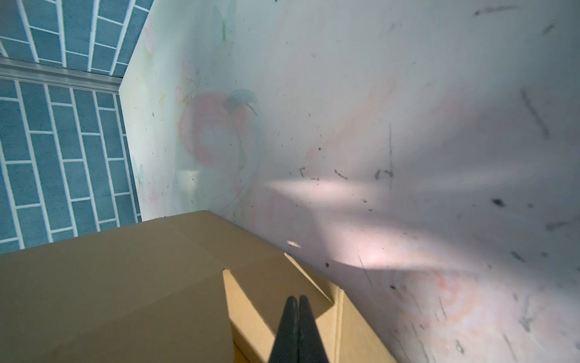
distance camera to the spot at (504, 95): 7.5 centimeters
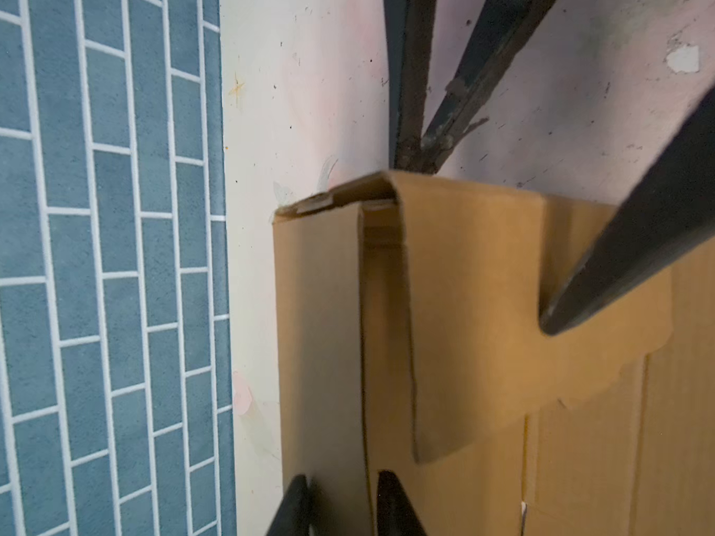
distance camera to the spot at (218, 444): 48.2 centimeters
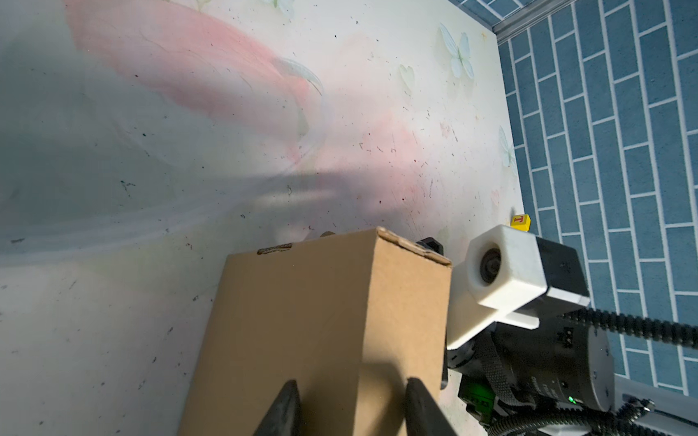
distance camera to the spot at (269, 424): 7.1 centimeters
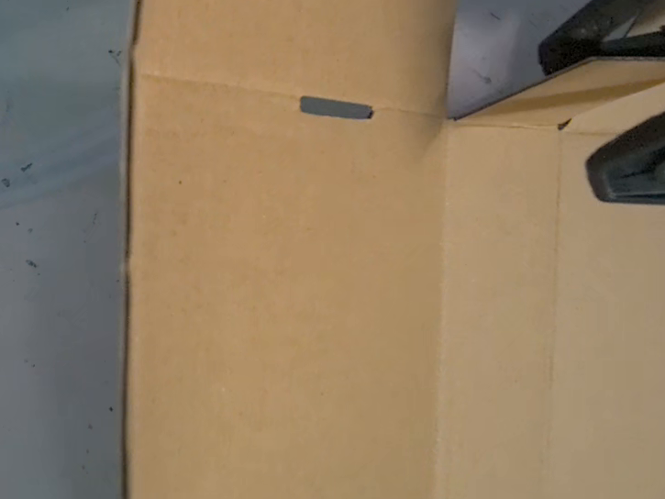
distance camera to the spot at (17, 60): 20.5 centimeters
